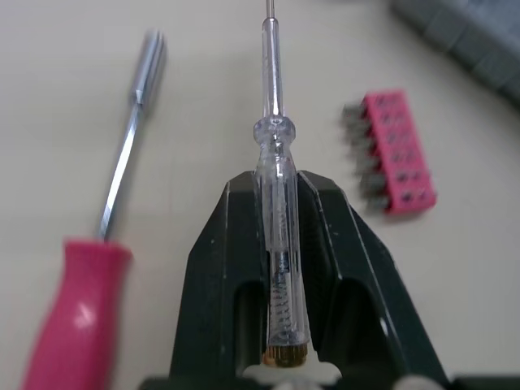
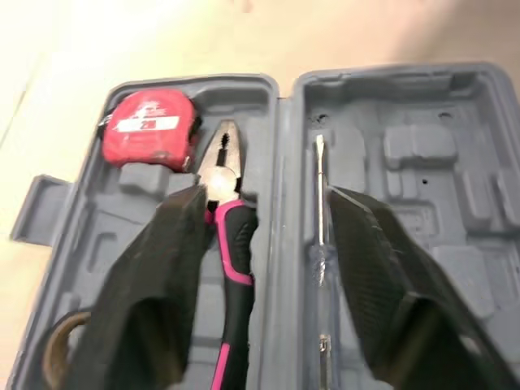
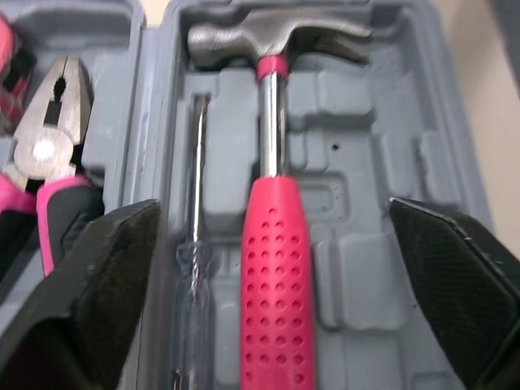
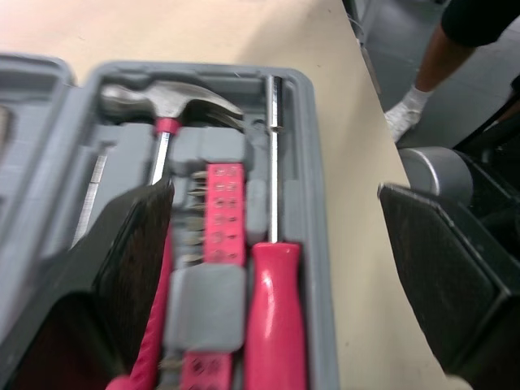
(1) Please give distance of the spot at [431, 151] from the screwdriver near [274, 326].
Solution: approx. 294 millimetres
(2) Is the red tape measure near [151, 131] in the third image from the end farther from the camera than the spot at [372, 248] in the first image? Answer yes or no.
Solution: yes
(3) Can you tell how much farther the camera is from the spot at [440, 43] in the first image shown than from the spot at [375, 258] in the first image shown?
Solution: approx. 76 millimetres
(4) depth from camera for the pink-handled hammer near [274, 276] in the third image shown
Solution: approx. 98 millimetres
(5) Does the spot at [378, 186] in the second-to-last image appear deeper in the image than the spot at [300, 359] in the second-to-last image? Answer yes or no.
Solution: yes
